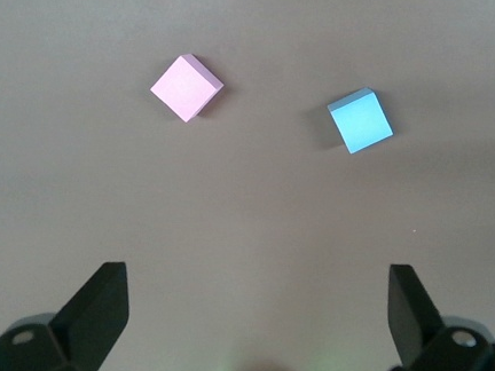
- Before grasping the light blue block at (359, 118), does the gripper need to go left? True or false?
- false
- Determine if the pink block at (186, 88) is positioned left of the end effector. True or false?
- true
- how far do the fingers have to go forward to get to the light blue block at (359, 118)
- 40.1 centimeters
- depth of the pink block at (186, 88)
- 56.6 centimeters
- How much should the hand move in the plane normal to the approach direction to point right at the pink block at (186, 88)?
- left: 11.7 centimeters, then up: 7.0 centimeters
